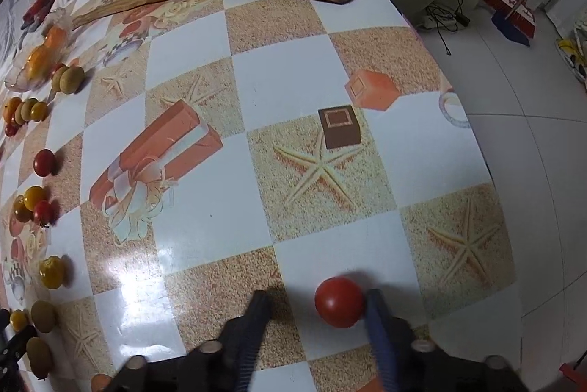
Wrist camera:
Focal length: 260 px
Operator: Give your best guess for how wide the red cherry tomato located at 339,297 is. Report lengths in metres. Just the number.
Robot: 0.022
